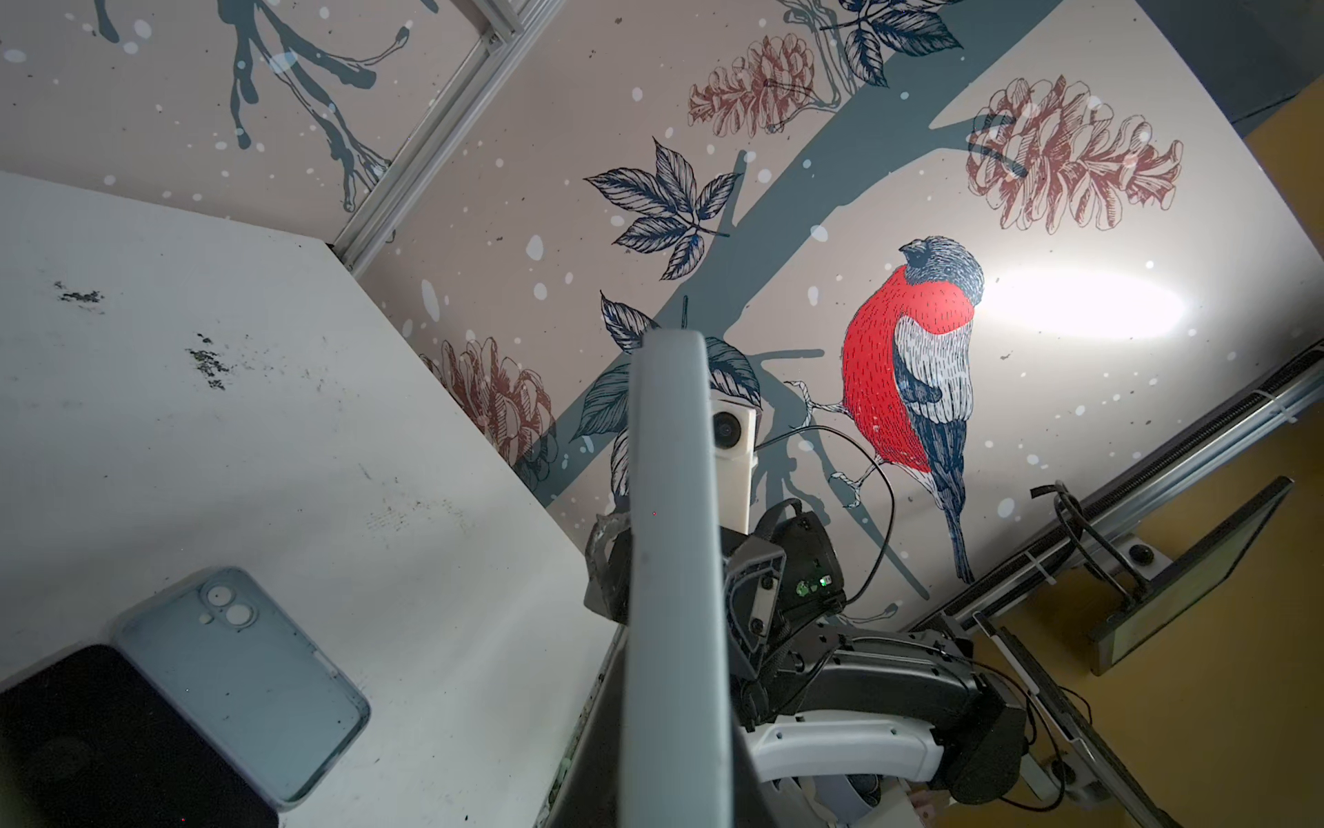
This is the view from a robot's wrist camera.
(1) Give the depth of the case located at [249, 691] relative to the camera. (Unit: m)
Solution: ~0.307 m
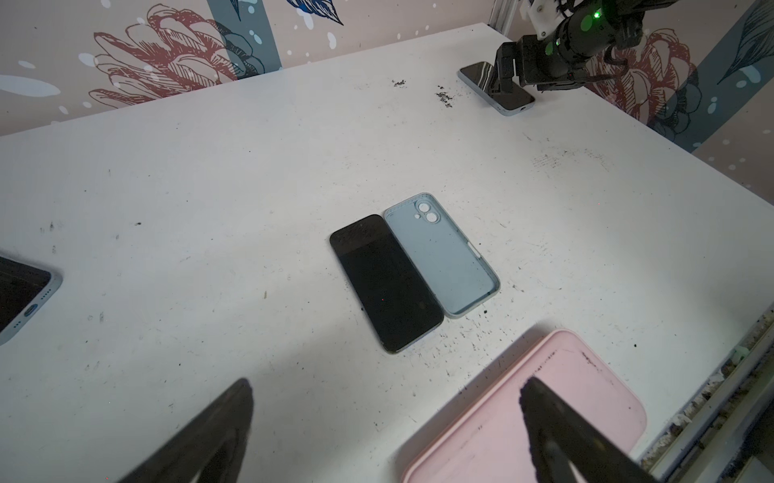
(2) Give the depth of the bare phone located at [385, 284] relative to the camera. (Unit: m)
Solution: ~0.298 m
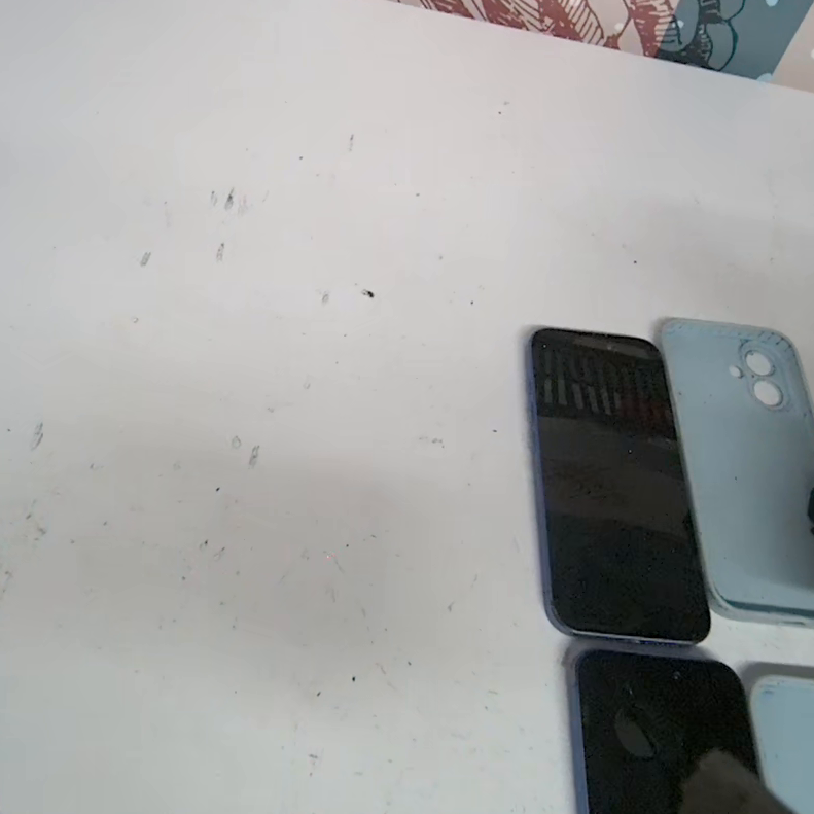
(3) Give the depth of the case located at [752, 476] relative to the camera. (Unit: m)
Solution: ~0.345 m
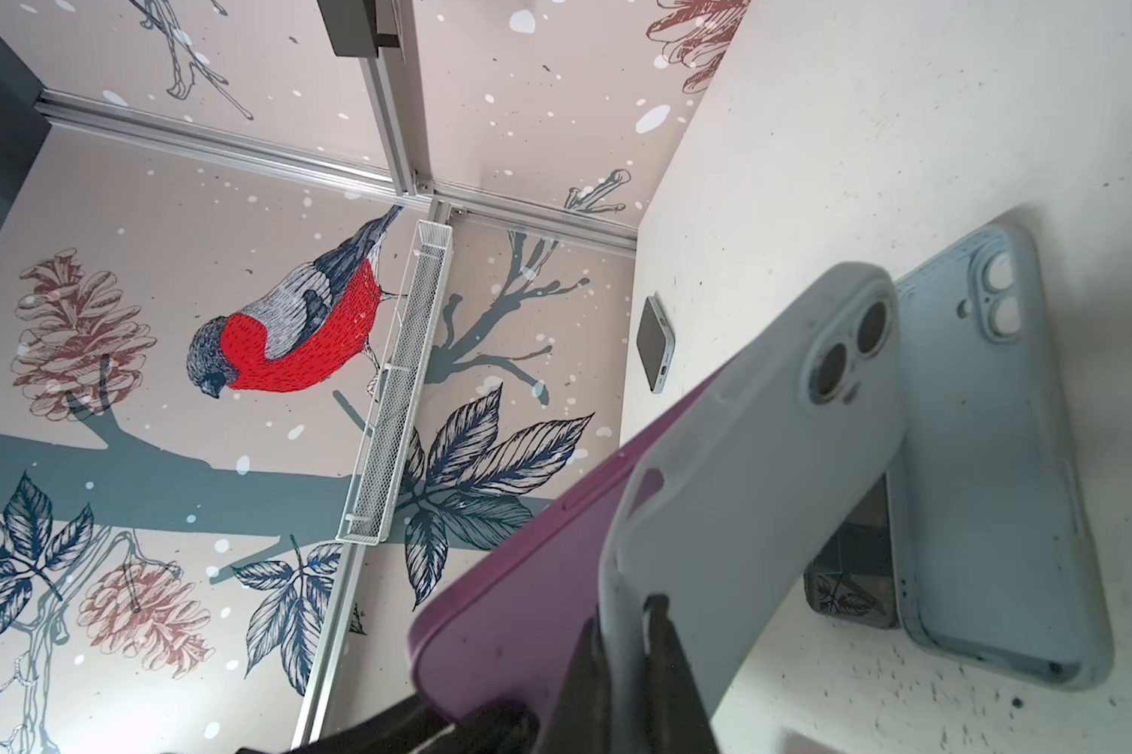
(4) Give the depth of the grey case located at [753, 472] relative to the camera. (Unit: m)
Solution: ~0.120 m
